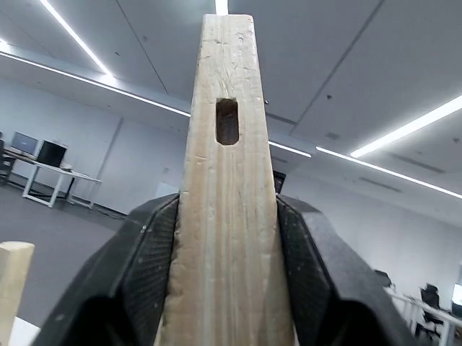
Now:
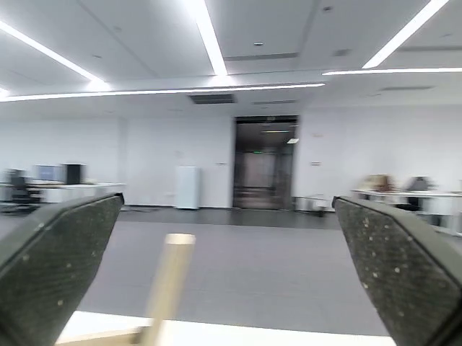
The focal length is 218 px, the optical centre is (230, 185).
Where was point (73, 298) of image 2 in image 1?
on the gripper
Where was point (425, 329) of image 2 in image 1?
on the gripper
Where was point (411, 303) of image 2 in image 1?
on the gripper
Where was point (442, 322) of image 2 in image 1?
on the gripper
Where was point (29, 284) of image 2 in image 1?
on the gripper
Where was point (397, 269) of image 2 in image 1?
on the gripper
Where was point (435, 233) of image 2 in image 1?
on the gripper
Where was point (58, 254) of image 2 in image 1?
on the gripper
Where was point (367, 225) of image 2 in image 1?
on the gripper
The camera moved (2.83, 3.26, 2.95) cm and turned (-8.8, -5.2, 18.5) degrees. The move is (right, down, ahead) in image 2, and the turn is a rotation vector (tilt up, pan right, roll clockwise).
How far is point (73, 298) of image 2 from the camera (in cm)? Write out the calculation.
Match in image 1: it moves with the camera, so can't triangulate
Estimated depth ≈ 8.1 cm
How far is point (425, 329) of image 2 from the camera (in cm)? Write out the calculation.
Match in image 1: it moves with the camera, so can't triangulate
Estimated depth ≈ 6.5 cm
